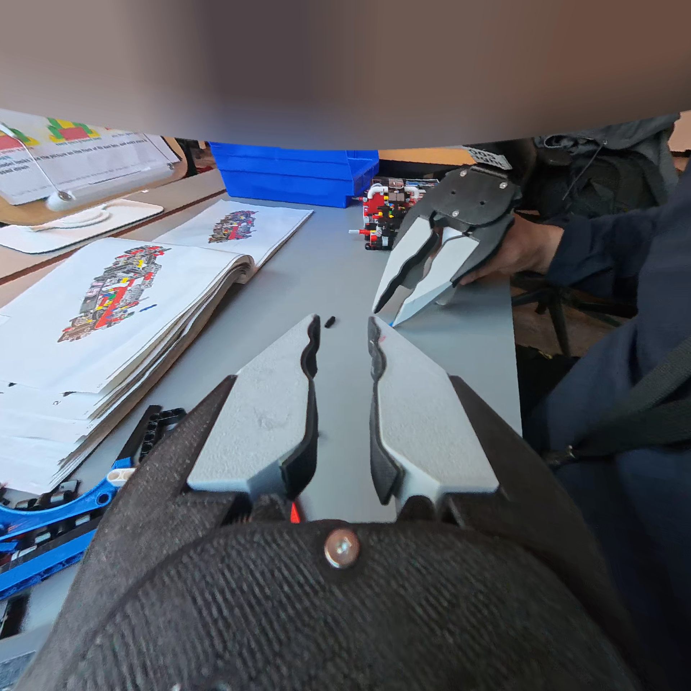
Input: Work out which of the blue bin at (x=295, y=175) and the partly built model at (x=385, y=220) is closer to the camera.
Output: The partly built model is nearer.
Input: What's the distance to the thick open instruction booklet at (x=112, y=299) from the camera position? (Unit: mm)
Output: Maybe 296 mm.
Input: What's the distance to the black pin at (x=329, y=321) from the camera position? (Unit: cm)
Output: About 29.2 cm from the camera.
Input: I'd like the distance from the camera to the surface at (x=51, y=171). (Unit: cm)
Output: That's 36.9 cm.
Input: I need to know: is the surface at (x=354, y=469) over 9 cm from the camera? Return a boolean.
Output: true
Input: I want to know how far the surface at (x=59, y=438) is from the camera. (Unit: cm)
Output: I'd estimate 18.7 cm.
